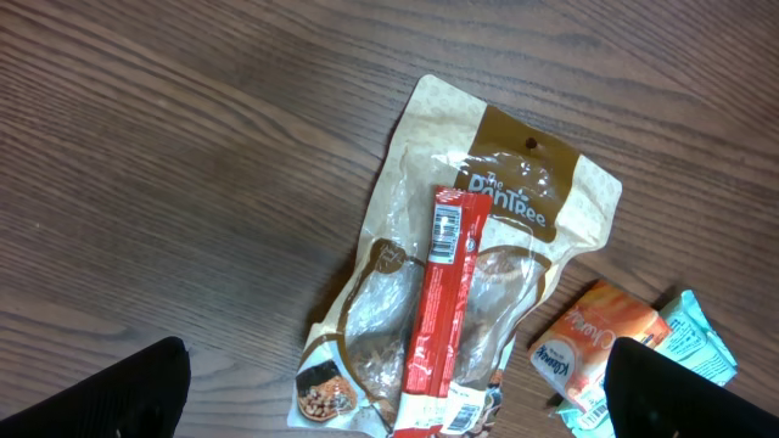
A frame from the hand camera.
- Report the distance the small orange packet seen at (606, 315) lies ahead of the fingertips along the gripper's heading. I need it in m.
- Approximately 0.128 m
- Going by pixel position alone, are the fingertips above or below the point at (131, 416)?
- Above
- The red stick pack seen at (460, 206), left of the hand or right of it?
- Right
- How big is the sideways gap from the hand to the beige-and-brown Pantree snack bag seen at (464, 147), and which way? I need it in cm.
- Right 4.3 cm
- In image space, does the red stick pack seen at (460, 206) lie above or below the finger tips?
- Above
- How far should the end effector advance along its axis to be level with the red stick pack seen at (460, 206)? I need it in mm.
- Approximately 131 mm
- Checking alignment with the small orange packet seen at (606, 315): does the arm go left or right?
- Right
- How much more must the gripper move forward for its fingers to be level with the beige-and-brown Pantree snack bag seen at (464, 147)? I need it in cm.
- Approximately 15.4 cm
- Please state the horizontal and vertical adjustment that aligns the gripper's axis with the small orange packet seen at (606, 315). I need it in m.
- Right 0.138 m, down 0.093 m
